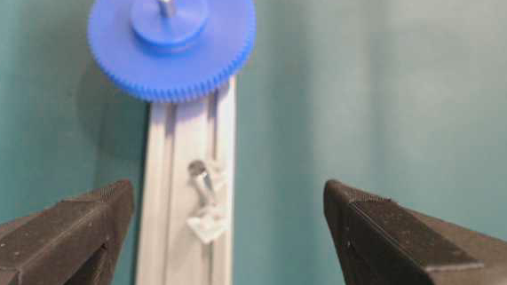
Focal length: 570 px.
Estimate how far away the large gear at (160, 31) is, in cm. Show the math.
Actual size ≈ 12.3 cm
Edge pixels: (88, 31), (255, 31)
Size in pixels = 255 − 88 = 167 px
Depth = focal length × actual size / size in pixels = 570 × 12.3 / 167 = 42.0 cm
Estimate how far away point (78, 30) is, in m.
0.48
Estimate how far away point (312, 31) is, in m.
0.47
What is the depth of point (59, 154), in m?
0.43
